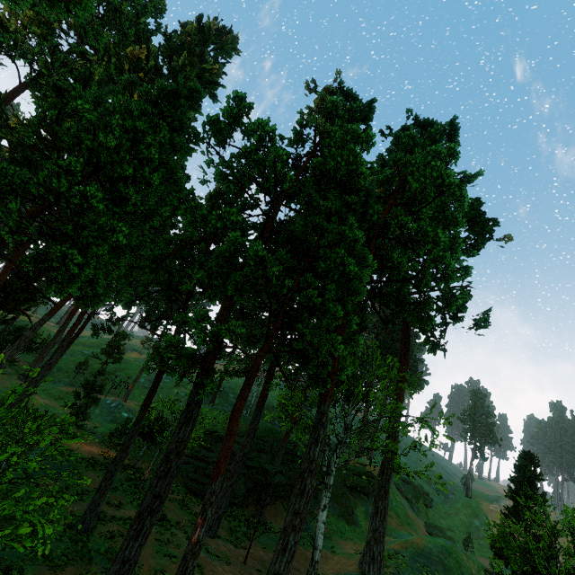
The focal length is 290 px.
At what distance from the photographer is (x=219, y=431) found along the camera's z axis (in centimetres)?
3428

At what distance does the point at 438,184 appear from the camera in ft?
69.0

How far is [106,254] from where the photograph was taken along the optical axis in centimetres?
1290

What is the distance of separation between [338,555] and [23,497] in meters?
26.8

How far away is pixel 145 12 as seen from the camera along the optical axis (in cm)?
4175

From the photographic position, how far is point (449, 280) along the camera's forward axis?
876 inches

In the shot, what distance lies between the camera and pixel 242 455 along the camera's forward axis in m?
22.9

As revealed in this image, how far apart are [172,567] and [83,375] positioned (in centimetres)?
4238

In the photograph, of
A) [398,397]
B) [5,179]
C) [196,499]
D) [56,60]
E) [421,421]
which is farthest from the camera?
[56,60]

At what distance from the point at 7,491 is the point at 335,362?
20.7m

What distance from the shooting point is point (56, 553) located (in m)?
12.7

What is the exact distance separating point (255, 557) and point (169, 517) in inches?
265

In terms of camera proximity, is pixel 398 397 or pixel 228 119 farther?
pixel 398 397

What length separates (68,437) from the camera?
36.0ft

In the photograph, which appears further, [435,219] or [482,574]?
[482,574]

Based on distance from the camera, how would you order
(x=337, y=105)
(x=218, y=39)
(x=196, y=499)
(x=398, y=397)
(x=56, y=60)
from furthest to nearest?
(x=218, y=39)
(x=56, y=60)
(x=398, y=397)
(x=196, y=499)
(x=337, y=105)

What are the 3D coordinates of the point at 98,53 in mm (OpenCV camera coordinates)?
(-24319, -30095, 36969)

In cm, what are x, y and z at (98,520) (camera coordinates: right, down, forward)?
(-1056, 1301, 1605)

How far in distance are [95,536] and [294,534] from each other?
1003cm

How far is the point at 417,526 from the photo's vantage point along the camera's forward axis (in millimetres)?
38938

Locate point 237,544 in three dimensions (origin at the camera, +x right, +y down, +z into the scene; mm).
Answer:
(-3778, 19433, 21781)

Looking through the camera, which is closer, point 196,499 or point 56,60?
point 196,499

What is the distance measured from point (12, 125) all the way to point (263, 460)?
45.1 m
